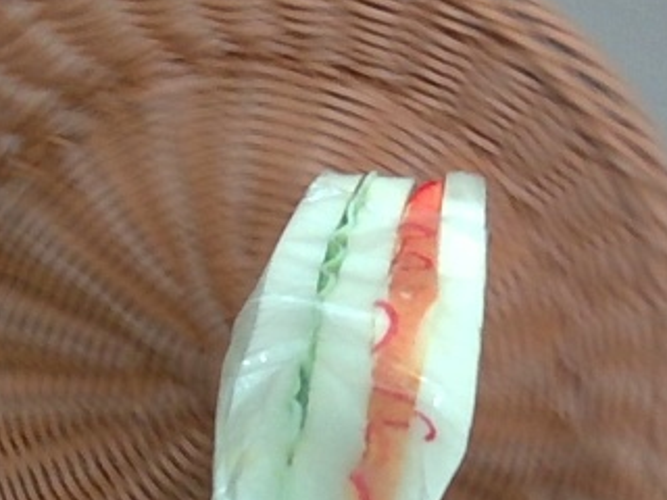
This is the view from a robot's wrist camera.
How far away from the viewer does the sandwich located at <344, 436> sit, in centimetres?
13.9 cm

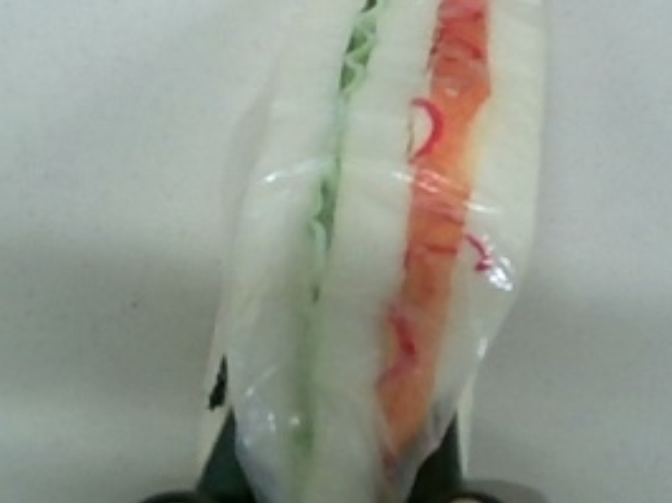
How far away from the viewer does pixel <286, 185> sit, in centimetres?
13.3 cm

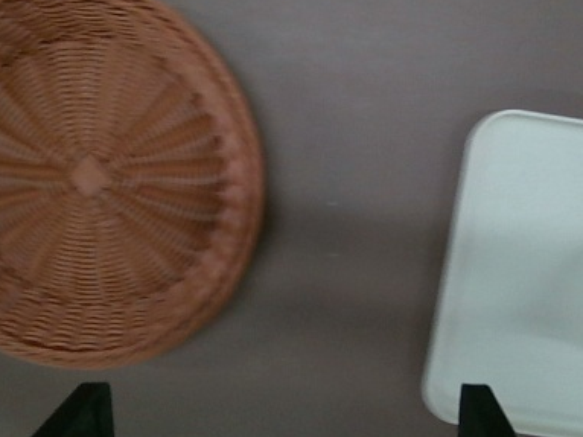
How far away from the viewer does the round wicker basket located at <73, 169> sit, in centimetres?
48.8 cm

